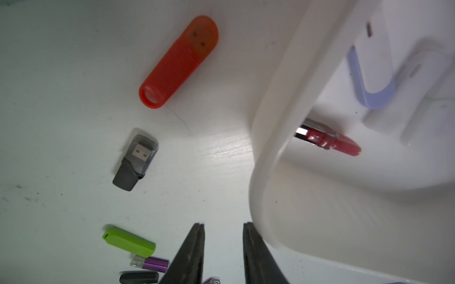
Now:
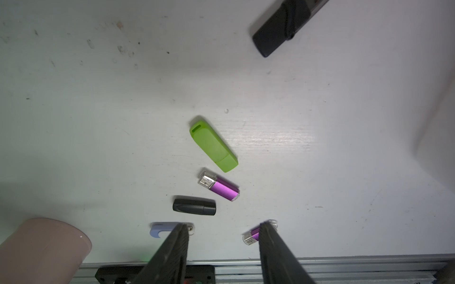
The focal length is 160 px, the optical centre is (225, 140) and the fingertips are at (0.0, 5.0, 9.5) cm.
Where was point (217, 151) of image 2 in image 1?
[131, 247]
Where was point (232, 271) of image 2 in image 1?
out of view
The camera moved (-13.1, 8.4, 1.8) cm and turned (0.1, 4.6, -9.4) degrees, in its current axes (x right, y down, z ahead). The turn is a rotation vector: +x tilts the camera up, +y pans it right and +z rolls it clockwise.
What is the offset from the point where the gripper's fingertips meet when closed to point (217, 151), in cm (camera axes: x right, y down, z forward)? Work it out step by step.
Same point in image 1: (131, 247)
Lens distortion: small
Corrected for the turn = (131, 247) rotated by (-0.1, -4.6, 9.4) degrees = (95, 235)
Shift in x = 95 - 217 = -122 px
Pixels from centre = 95 - 225 = -130 px
Depth = (focal length * move right - pixels from centre * move ahead) / shift = (160 * (-13.1) - (-130) * 1.8) / (-122) = (-2096 - (-234)) / (-122) = -1862 / (-122) = 15.3 cm
Right of the camera = (x - centre x) * depth / focal length = (217 - 225) * 15.3 / 160 = -0.8 cm
Down from the camera = (y - centre y) * depth / focal length = (151 - 140) * 15.3 / 160 = 1.1 cm
From the fingertips = (right, down, depth) - fingertips = (-0.8, 1.1, 15.3) - (0.0, 5.0, 9.5) = (-0.8, -3.9, 5.8) cm
Would closing now pinch that exact spot? no
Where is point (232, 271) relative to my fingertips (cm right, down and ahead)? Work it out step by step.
Same point in image 1: out of view, so can't triangulate
Estimated depth ≈ 28.2 cm
Right of the camera ≈ 1.2 cm
Down from the camera ≈ 21.7 cm
From the fingertips = (right, down, depth) - fingertips = (1.2, 21.7, 28.2) - (0.0, 5.0, 9.5) = (1.2, 16.7, 18.7) cm
Would closing now pinch that exact spot? no
